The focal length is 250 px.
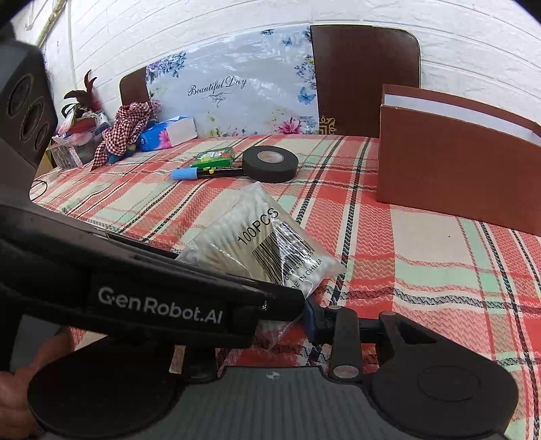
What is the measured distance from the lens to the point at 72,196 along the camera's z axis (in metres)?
0.408

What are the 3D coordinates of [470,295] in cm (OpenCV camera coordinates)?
(14.2, 4.3, 13.7)

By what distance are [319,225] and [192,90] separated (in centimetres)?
52.4

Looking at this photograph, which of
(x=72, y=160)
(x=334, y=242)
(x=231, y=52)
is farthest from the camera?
(x=72, y=160)

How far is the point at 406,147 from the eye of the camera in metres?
0.200

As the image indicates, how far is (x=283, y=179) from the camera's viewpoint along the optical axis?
0.313 meters

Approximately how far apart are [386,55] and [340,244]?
0.399 metres

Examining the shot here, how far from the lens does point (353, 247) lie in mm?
199

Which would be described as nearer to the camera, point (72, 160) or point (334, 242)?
point (334, 242)

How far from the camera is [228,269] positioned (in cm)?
11.8

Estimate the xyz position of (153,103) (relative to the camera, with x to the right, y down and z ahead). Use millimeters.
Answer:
(-348, -382, 582)

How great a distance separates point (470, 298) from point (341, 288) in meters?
0.100

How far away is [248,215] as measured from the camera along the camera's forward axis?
0.130 meters

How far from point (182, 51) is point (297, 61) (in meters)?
0.304

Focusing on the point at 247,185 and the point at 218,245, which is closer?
the point at 218,245

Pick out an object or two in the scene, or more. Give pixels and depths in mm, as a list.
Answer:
- checked cloth (125, 129): 508 mm
- tissue box (169, 134): 521 mm

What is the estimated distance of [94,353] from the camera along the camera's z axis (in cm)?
5.3

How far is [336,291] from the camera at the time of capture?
0.164 meters
